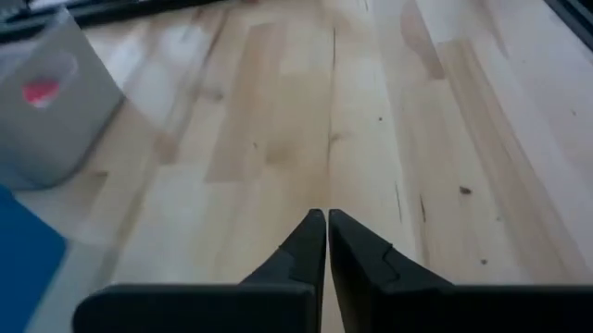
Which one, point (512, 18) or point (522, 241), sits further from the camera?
point (512, 18)

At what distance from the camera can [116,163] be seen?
241mm

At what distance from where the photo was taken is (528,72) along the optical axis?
210 millimetres

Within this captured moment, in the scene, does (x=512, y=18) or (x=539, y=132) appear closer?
(x=539, y=132)

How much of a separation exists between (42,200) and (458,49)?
351 mm

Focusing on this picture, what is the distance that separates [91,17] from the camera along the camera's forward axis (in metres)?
0.430

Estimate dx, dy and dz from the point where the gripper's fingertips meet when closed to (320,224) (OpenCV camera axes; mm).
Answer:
(-4, -2, -18)

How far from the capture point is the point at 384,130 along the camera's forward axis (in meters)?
0.204

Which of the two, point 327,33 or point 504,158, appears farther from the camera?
point 327,33

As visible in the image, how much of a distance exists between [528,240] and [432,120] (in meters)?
0.091

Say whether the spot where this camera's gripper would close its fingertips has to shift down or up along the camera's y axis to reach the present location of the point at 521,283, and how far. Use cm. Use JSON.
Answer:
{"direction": "down", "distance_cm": 3.2}

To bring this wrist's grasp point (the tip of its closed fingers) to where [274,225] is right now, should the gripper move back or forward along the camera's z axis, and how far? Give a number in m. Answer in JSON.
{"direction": "forward", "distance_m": 0.068}

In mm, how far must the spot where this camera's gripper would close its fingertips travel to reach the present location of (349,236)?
28

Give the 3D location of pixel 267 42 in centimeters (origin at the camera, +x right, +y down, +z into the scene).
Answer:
(-3.3, -13.1, 30.8)

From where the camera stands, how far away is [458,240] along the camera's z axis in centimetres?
15.0

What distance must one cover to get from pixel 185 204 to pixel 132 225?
0.126ft

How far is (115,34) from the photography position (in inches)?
15.79

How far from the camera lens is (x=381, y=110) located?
0.216m

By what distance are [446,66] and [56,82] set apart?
300 mm

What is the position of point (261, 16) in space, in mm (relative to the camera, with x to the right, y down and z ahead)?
(-43, -178, 347)

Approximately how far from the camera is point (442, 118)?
200mm

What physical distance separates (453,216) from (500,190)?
0.031 metres

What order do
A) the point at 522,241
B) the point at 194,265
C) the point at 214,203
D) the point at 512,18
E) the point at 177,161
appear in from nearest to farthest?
the point at 522,241 → the point at 194,265 → the point at 214,203 → the point at 177,161 → the point at 512,18

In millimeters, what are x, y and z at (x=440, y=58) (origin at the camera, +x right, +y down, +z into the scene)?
(113, -88, 238)

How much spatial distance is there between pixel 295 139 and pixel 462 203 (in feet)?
0.373

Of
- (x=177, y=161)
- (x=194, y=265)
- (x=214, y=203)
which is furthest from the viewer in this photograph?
(x=177, y=161)

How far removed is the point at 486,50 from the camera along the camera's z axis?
233 millimetres
